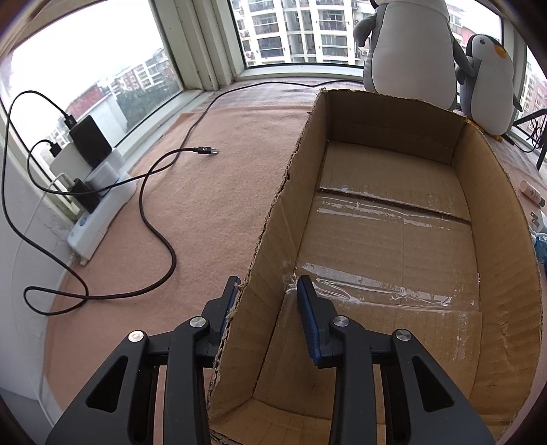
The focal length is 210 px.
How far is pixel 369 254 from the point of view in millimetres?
135

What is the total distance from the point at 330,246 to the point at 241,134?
0.19 metres

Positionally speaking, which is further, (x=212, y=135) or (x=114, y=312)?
(x=212, y=135)

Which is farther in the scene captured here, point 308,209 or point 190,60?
point 190,60

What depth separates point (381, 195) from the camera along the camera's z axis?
15.9 centimetres

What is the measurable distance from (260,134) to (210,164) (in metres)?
0.07

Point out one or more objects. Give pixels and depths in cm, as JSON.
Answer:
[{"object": "cardboard box", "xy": [393, 219], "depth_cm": 14.6}]

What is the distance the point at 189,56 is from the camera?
32.5 cm

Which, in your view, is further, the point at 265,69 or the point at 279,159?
the point at 265,69

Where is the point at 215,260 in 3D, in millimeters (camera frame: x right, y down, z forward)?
(-42, 25, 158)

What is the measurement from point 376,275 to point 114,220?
28.2 cm

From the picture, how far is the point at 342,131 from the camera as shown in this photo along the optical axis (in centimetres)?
19.6

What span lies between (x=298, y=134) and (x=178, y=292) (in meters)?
0.21

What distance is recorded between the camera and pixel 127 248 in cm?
18.2

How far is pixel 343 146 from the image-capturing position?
20.1 cm

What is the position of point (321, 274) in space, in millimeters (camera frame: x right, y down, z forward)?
(34, 30, 134)

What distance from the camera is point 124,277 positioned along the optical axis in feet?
0.53

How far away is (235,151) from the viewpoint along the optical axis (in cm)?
23.6
